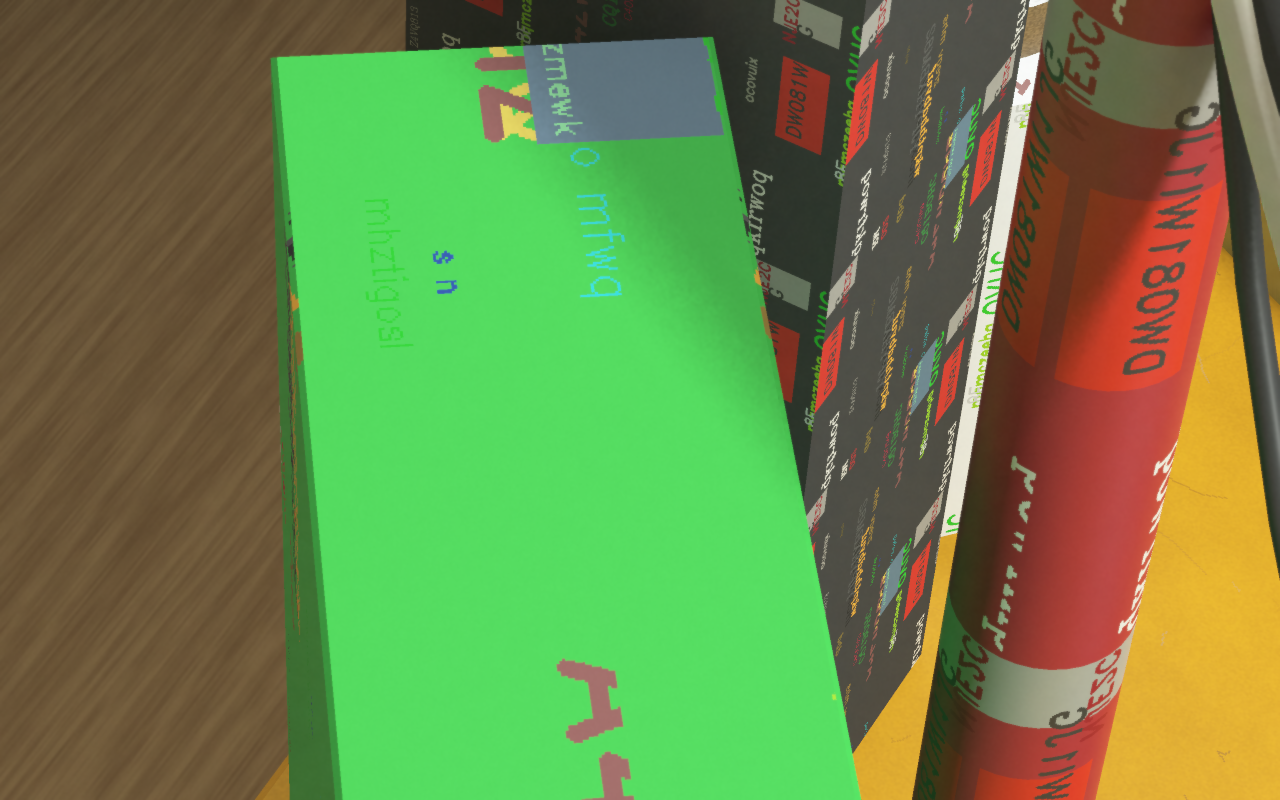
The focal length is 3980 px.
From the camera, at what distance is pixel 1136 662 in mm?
706

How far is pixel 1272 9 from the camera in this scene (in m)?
0.40

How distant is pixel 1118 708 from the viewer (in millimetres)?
699

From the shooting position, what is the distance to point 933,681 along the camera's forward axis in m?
0.53

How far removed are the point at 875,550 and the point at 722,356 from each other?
160mm

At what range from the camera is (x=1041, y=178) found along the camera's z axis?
0.45 m

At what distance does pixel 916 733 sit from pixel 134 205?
1.33m

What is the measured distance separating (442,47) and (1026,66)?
0.11m

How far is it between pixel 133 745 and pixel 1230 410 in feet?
3.54

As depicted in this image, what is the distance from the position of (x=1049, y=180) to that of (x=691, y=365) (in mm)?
59

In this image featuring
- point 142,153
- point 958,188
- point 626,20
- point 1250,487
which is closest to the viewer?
point 626,20

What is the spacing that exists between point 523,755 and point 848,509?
0.583ft

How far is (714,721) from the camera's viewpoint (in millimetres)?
450

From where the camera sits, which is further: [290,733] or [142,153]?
[142,153]

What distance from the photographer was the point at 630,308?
49.3 centimetres

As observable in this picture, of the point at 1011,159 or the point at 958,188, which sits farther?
the point at 1011,159

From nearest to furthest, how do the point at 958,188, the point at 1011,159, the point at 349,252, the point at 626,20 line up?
the point at 349,252
the point at 626,20
the point at 958,188
the point at 1011,159

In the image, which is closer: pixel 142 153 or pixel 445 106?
pixel 445 106

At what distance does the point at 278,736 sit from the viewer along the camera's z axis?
5.801 feet

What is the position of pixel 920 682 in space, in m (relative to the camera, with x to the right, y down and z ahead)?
(0.049, 0.050, 0.700)

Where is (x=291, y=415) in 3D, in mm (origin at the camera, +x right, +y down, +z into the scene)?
(-45, 2, 519)

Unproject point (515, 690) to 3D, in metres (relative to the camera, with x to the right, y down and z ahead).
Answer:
(-0.014, 0.033, 0.452)

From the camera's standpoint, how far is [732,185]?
50.8 cm
